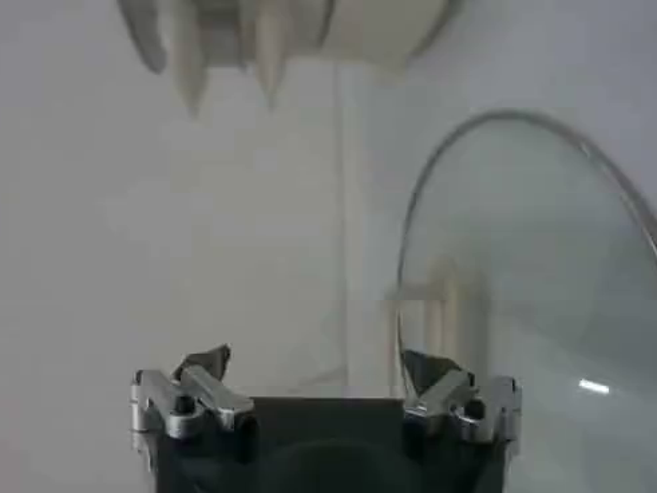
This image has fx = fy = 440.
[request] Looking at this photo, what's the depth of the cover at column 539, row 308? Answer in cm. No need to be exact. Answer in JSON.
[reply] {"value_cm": 26}
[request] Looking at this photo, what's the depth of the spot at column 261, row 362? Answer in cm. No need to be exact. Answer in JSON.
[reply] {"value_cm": 68}
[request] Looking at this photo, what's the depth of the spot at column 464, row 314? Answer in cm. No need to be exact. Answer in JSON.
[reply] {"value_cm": 33}
